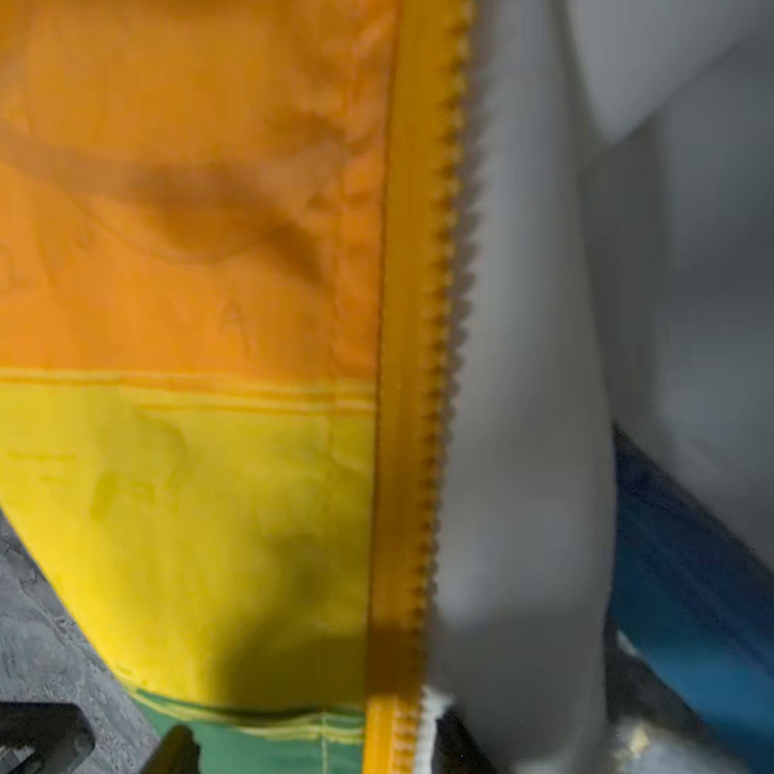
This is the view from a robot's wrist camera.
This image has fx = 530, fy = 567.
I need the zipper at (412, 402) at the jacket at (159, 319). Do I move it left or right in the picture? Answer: Left
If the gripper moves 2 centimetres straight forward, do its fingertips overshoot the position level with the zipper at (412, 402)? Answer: Yes
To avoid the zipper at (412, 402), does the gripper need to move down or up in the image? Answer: Down
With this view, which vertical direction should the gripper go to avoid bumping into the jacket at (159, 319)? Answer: Down
